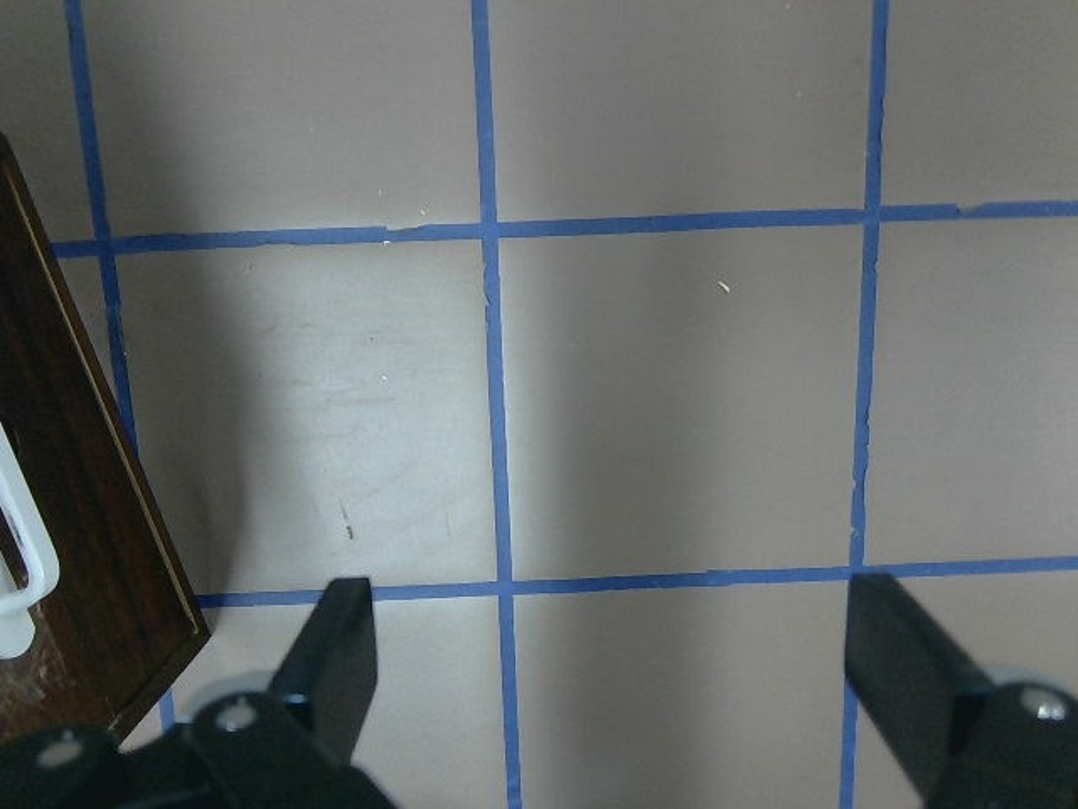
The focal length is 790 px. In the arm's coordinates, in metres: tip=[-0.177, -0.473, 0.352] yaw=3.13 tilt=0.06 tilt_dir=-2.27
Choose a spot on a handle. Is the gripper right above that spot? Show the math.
Handle: at (17, 501)
Spot straight below the gripper: (563, 373)
Gap right in the picture: about -0.245 m
Gap up in the picture: about -0.031 m
Picture right, in the arm's axes = (cos(yaw), sin(yaw)) = (cos(3.13), sin(3.13)) = (-1.000, 0.012)
Picture up, in the arm's axes = (-sin(yaw), cos(yaw)) = (-0.012, -1.000)
Move = gap right * picture right + gap up * picture up = -0.245 * (-1.000, 0.012) + (-0.031) * (-0.012, -1.000) = (0.245, 0.028) m
Goal = tip + move = (-0.177, -0.473) + (0.245, 0.028) = (0.068, -0.445) m
Length of the move = sqrt(0.245^2 + 0.028^2) = 0.247 m
Lined up (within 0.02 m)? 0.247 >= 0.02, so no
